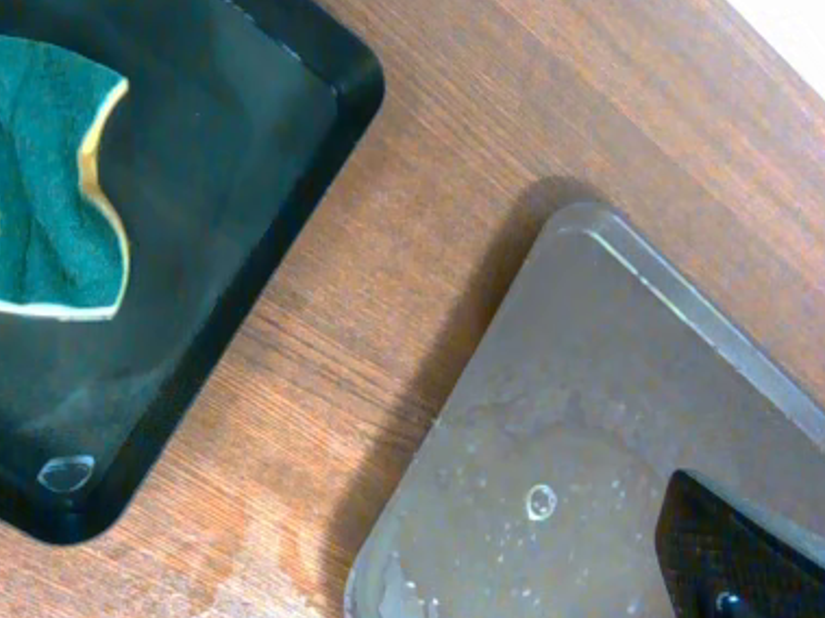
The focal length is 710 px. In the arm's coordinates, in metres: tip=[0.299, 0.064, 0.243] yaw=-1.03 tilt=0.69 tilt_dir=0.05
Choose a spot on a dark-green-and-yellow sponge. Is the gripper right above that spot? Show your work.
Dark-green-and-yellow sponge: at (40, 96)
Going straight down, the gripper lands at: (111, 407)
Gap right in the image ≈ -0.040 m
Gap up in the image ≈ 0.134 m
Image right, in the arm's axes = (cos(yaw), sin(yaw)) = (cos(-1.03), sin(-1.03)) = (0.515, -0.857)
Image up, in the arm's axes = (-sin(yaw), cos(yaw)) = (0.857, 0.515)
Move = gap right × image right + gap up × image up = -0.040 × (0.515, -0.857) + 0.134 × (0.857, 0.515) = (0.094, 0.103) m
Target = tip + move = (0.299, 0.064) + (0.094, 0.103) = (0.393, 0.167) m
Distance to move = √(0.094² + 0.103²) = 0.139 m
Lined up (within 0.02 m)? 0.139 ≥ 0.02, so no
